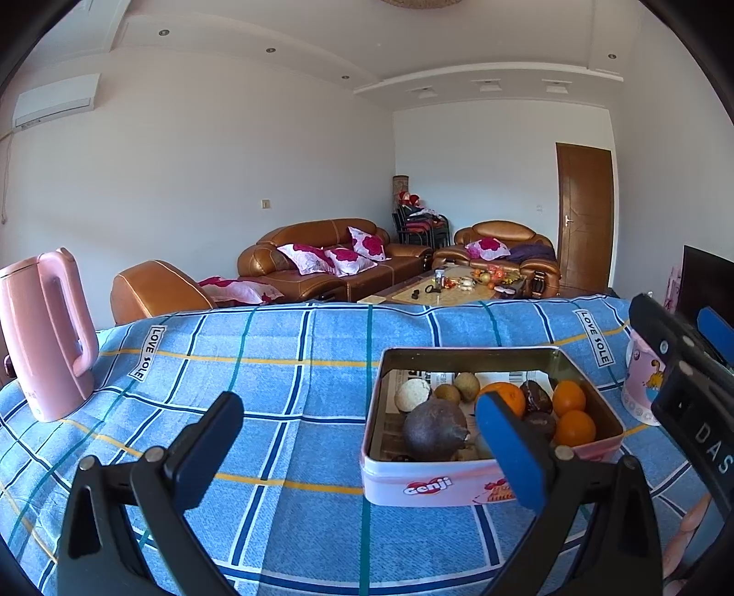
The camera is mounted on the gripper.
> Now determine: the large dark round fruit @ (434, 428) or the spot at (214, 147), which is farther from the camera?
the spot at (214, 147)
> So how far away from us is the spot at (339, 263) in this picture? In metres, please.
about 2.467 m
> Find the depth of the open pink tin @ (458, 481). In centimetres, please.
about 14.3 cm
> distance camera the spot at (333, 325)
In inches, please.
about 13.4 in
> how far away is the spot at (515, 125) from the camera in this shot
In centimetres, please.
about 293.7 cm
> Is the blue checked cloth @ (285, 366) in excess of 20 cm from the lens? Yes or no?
yes
